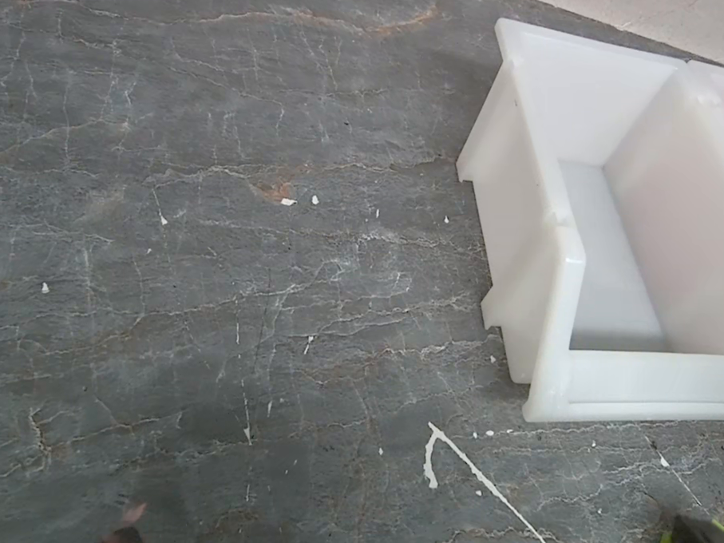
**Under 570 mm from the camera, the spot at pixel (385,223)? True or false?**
True

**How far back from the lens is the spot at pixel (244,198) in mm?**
276 mm

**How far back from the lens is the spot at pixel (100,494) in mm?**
198 mm

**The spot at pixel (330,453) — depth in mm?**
219 mm

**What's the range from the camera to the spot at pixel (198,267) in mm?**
251 mm

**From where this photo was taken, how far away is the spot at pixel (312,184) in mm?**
290 mm

